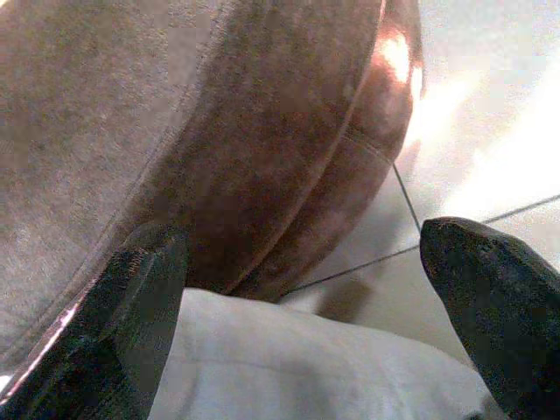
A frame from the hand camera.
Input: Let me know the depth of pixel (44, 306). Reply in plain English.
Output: Pixel (44, 306) appears at a camera distance of 22.0 centimetres.
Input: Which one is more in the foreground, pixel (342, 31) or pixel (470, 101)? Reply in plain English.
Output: Looking at pixel (342, 31) and pixel (470, 101), what sits nearer the lens is pixel (342, 31).
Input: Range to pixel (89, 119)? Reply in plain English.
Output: From the lens, pixel (89, 119) is about 19.1 centimetres away.
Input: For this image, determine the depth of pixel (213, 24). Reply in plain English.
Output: Pixel (213, 24) lies at roughly 18.2 centimetres from the camera.
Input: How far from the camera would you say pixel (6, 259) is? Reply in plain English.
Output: The distance from the camera to pixel (6, 259) is 20.7 centimetres.
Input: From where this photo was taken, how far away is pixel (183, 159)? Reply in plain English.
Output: The camera sees pixel (183, 159) at a depth of 20.0 centimetres.
